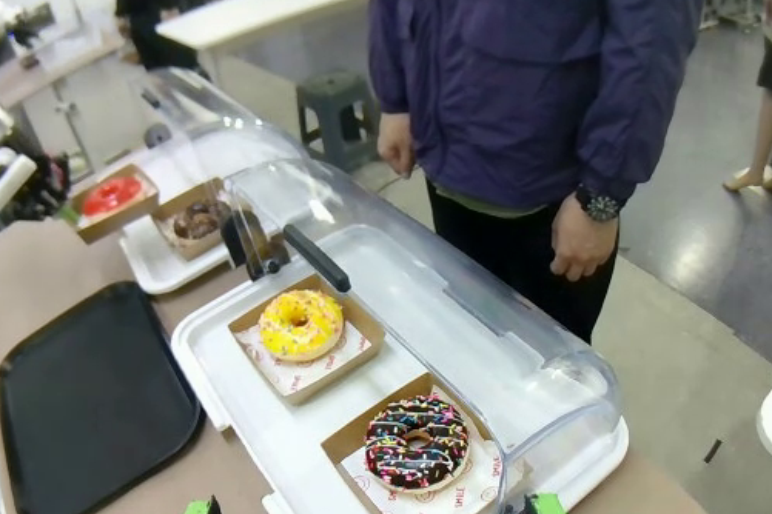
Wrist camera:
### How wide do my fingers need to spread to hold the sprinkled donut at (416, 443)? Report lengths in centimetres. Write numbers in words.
Nine centimetres.

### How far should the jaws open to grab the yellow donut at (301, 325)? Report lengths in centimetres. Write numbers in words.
Nine centimetres.

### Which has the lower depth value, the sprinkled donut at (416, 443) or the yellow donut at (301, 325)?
The sprinkled donut.

